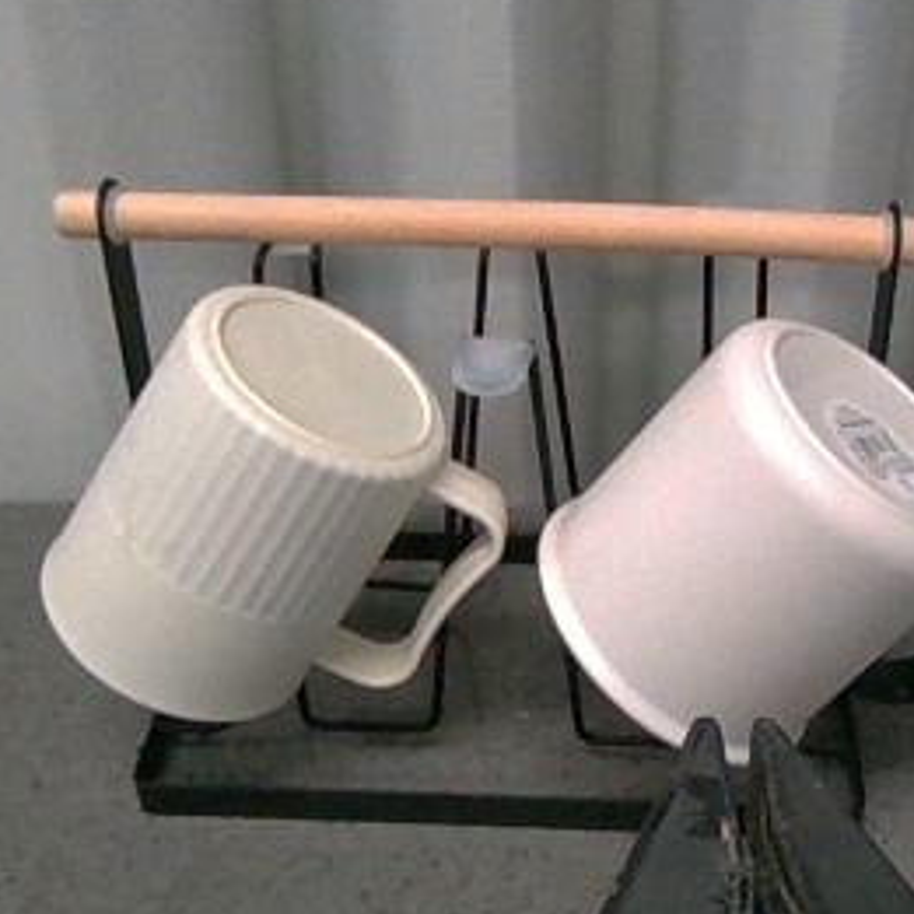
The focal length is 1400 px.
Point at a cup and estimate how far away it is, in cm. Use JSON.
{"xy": [278, 449], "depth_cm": 33.7}
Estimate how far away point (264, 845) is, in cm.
42.6
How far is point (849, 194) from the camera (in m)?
0.517
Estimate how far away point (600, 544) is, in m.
0.366
